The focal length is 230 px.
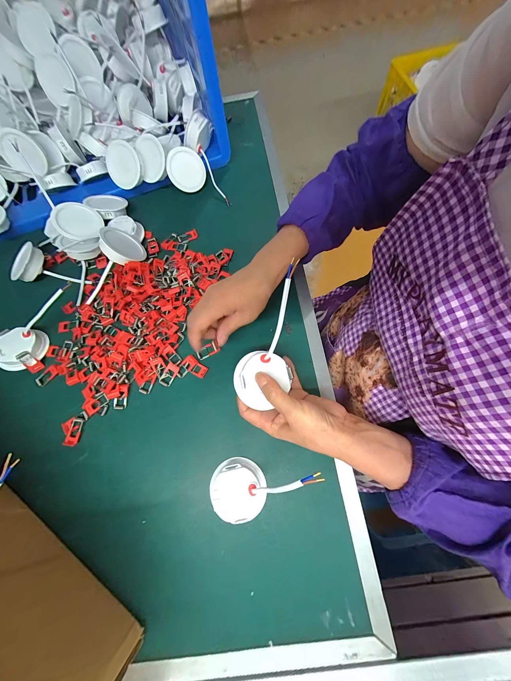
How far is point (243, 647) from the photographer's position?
0.828 ft

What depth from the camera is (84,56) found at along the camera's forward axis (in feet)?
1.39

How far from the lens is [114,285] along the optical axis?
40.1 centimetres

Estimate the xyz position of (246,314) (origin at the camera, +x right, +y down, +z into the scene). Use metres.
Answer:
(-0.012, -0.032, 0.285)

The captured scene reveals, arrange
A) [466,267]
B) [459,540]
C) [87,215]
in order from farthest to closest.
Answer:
[87,215], [459,540], [466,267]

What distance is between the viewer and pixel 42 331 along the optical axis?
0.38m

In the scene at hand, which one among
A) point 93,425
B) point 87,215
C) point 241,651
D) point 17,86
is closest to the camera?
point 241,651

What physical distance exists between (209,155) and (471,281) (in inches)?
20.07

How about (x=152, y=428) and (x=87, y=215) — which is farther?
(x=87, y=215)

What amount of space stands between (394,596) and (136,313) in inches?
22.11

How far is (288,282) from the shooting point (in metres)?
0.22

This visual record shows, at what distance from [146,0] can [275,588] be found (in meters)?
0.99

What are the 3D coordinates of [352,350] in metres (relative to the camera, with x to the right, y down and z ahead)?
(0.138, 0.014, 0.327)

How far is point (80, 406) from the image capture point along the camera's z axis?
0.34 metres

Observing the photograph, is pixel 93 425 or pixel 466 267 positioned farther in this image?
pixel 93 425

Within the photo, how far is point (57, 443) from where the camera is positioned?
0.33 m

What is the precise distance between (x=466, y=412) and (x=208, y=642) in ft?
1.18

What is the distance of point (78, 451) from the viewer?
32.6 centimetres

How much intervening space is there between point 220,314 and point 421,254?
0.21 meters

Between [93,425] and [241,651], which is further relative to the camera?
[93,425]

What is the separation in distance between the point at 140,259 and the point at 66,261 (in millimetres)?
171

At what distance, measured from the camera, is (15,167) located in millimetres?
433

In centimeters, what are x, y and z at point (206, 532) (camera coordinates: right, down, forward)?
(-6.2, 24.3, 29.1)
